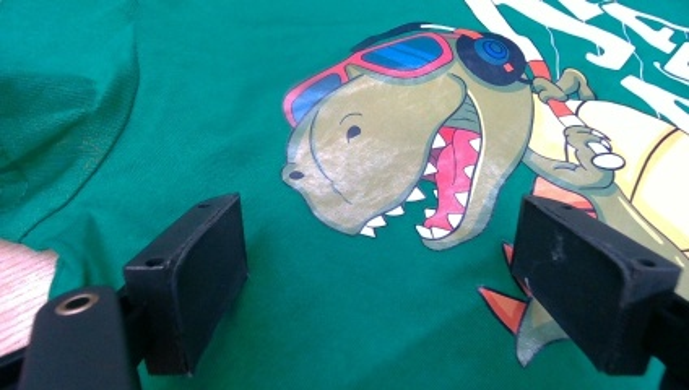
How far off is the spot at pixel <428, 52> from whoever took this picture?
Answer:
14.0cm.
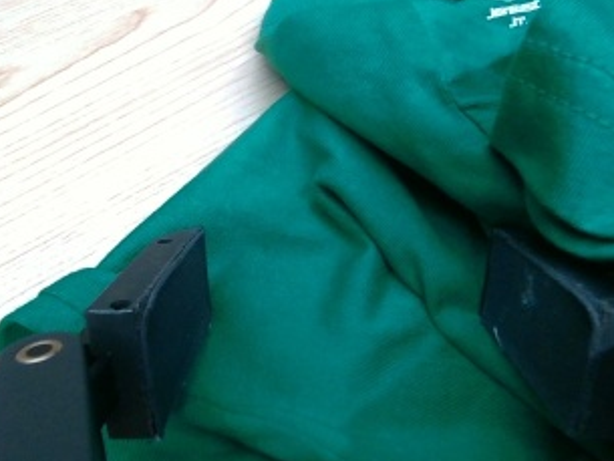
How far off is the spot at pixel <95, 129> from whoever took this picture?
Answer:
12.9cm.
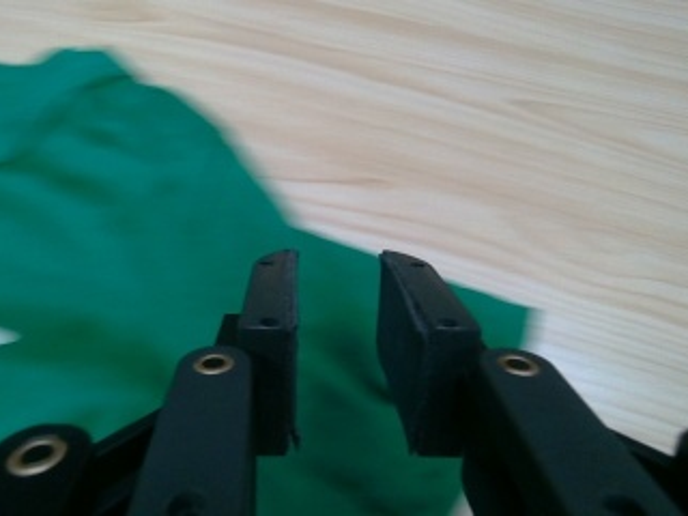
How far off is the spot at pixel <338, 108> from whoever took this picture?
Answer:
19.7cm.
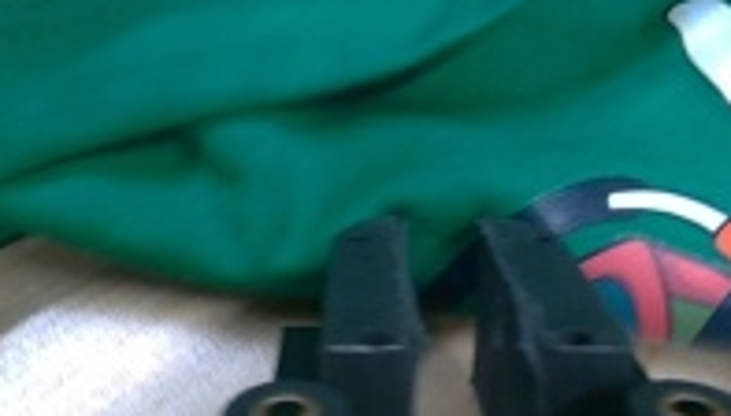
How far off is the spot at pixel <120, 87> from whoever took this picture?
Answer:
9.6cm.
